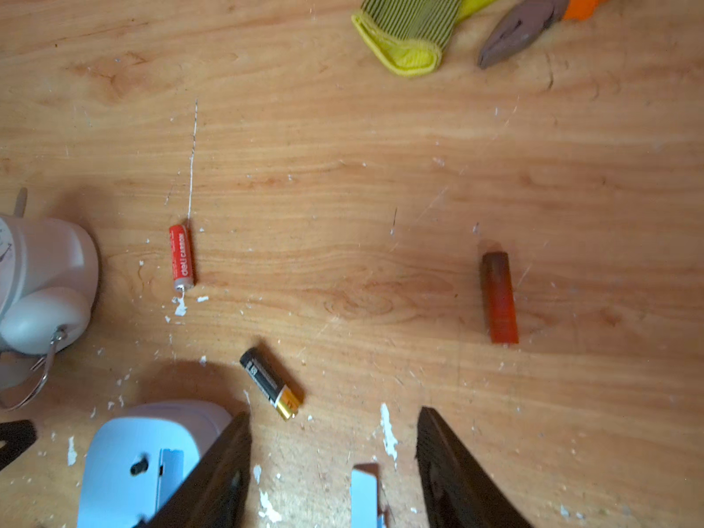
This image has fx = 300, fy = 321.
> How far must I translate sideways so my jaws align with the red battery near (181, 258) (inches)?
4.8 inches to the left
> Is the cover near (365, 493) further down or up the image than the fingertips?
Down
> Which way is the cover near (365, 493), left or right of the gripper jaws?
Right
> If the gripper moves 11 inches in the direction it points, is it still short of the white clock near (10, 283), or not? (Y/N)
N
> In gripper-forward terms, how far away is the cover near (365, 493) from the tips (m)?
Around 0.034 meters
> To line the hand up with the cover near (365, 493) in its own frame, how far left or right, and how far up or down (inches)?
0.6 inches to the right, then 4.1 inches down
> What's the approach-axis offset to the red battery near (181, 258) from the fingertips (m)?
Around 0.140 meters
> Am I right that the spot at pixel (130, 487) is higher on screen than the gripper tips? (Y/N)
N
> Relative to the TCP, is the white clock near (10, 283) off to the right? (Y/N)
N
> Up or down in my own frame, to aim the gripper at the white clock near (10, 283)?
Down
